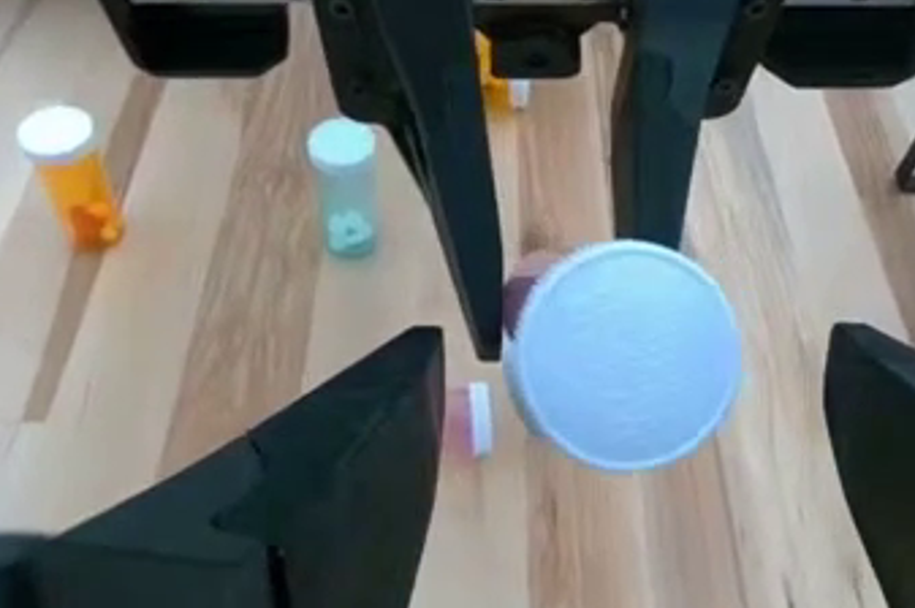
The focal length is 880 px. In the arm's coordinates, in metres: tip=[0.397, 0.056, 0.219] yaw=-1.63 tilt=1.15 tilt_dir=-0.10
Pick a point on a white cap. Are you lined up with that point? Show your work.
White cap: pixel (620, 362)
Going straight down, the gripper lands at: (643, 362)
Offset right in the image ≈ -0.005 m
Offset up in the image ≈ -0.007 m
Image right, in the arm's axes = (cos(yaw), sin(yaw)) = (cos(-1.63), sin(-1.63)) = (-0.059, -0.998)
Image up, in the arm's axes = (-sin(yaw), cos(yaw)) = (0.998, -0.059)
Move = offset right × image right + offset up × image up = -0.005 × (-0.059, -0.998) + (-0.007) × (0.998, -0.059) = (-0.007, 0.005) m
Target = tip + move = (0.397, 0.056) + (-0.007, 0.005) = (0.390, 0.061) m
Distance to move = √((-0.007)² + 0.005²) = 0.009 m
Lined up (within 0.02 m)? 0.009 < 0.02, so yes
